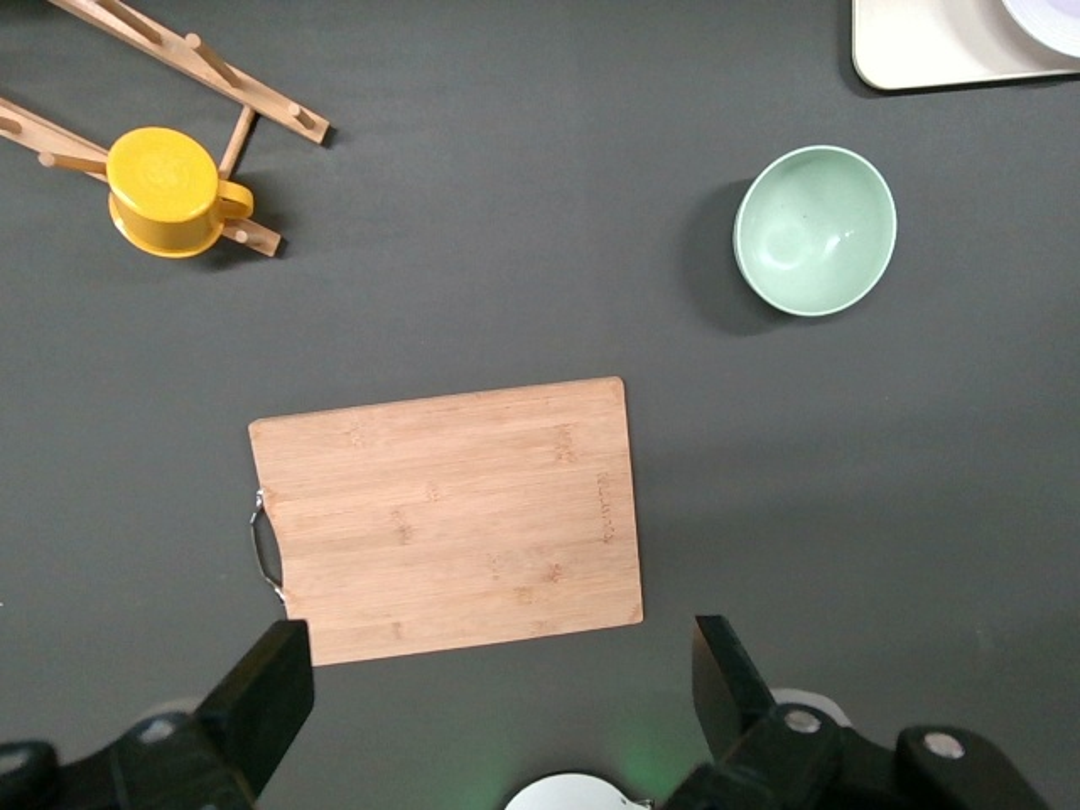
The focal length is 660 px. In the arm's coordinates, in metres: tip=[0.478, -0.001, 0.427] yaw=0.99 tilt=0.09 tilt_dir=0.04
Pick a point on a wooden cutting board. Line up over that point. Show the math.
Wooden cutting board: pixel (444, 522)
Going straight down, the gripper lands at: (507, 405)
Offset right in the image ≈ -0.060 m
Offset up in the image ≈ -0.107 m
Image right, in the arm's axes = (cos(yaw), sin(yaw)) = (cos(0.99), sin(0.99)) = (0.549, 0.836)
Image up, in the arm's axes = (-sin(yaw), cos(yaw)) = (-0.836, 0.549)
Move = offset right · image right + offset up · image up = -0.060 · (0.549, 0.836) + (-0.107) · (-0.836, 0.549) = (0.057, -0.109) m
Goal = tip + move = (0.478, -0.001) + (0.057, -0.109) = (0.535, -0.110) m
Length of the move = √(0.057² + (-0.109)²) = 0.123 m
Lined up already (within 0.02 m)? 0.123 ≥ 0.02, so no
